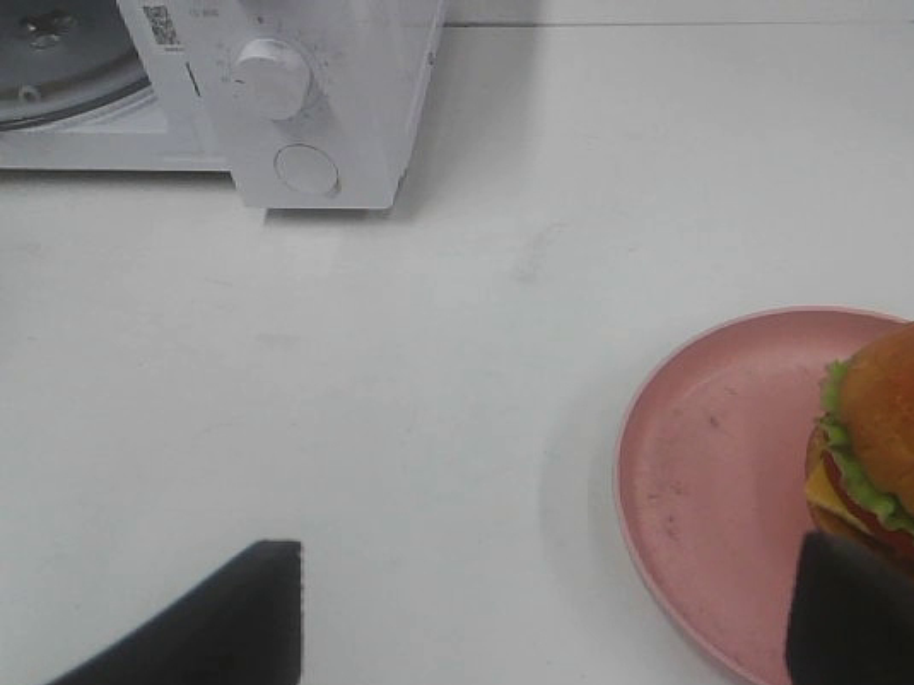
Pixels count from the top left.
- Aligning with the white microwave at (294, 94). Lateral correction? Vertical correction, in cm? Round it. Don't use digits.
- Twelve centimetres left / five centimetres up.
- The white microwave at (294, 94): still ahead of the fingertips after they advance 10 centimetres in the direction they face? Reply YES or NO.
- YES.
- To grab the pink plate at (720, 422), do I steer left or right?
- Right.
- Are my fingertips within 73 centimetres of the round button at (304, 169)? Reply YES or NO.
- YES.
- If we only count the gripper's forward direction, how far is the pink plate at (720, 422) from the fingertips, in cm? Round it. Don't use digits.
- Twenty-eight centimetres.
